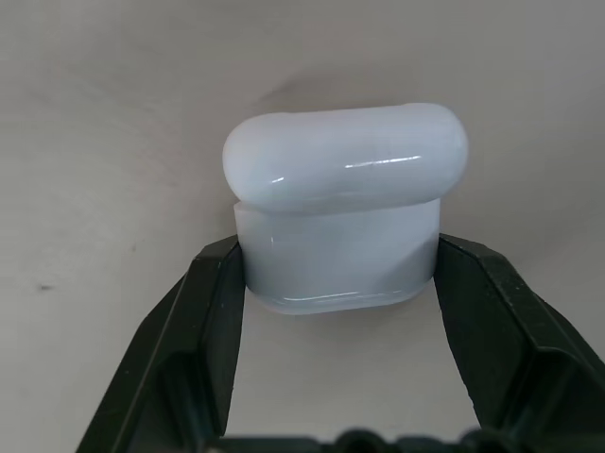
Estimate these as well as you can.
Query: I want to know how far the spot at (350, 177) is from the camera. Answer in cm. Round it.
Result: I'd say 7 cm.
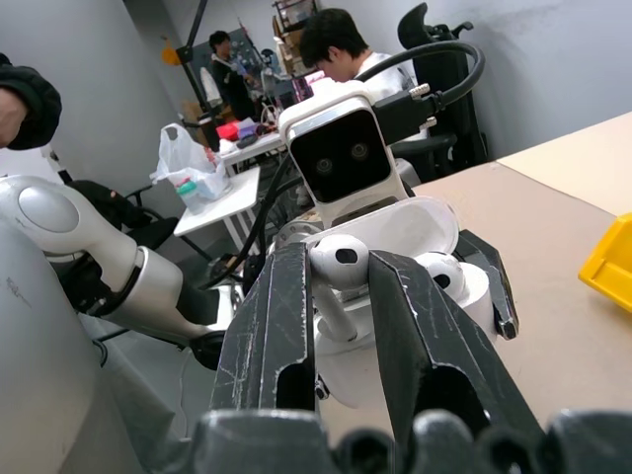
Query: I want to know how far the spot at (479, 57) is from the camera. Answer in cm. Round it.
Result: I'd say 19 cm.
